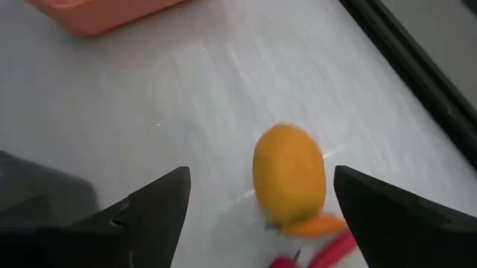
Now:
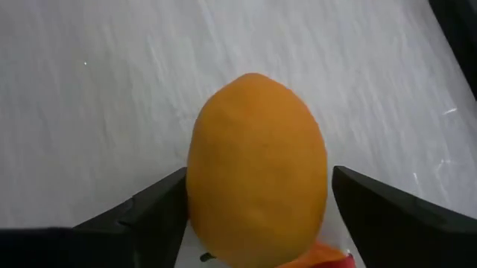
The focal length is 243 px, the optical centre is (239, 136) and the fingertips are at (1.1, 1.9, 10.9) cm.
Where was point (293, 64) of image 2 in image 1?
[308, 113]
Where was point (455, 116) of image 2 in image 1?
[421, 133]
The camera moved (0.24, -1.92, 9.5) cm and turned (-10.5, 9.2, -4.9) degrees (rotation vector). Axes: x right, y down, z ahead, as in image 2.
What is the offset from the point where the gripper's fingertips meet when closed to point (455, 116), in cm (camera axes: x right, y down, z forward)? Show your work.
Match in image 1: (421, 133)
Lens distortion: small
Without the rotation = (421, 133) rotated by (10.5, -9.2, 4.9) degrees = (369, 103)
Parallax in x = 369 - 455 = -86 px
Pixels from centre = 369 - 239 = 130 px
Depth = (focal length * move right - pixels from centre * move ahead) / parallax = (243 * 0.24 - 130 * 9.5) / (-86) = (58.32 - 1235) / (-86) = -1176.68 / (-86) = 13.7 cm
Right of the camera = (x - centre x) * depth / focal length = (455 - 239) * 13.7 / 243 = 12.2 cm
Down from the camera = (y - centre y) * depth / focal length = (116 - 136) * 13.7 / 243 = -1.1 cm
From the fingertips = (right, down, depth) - fingertips = (12.2, -1.1, 13.7) - (1.1, 1.9, 10.9) = (11.1, -3.0, 2.8) cm
Between the fingers? no
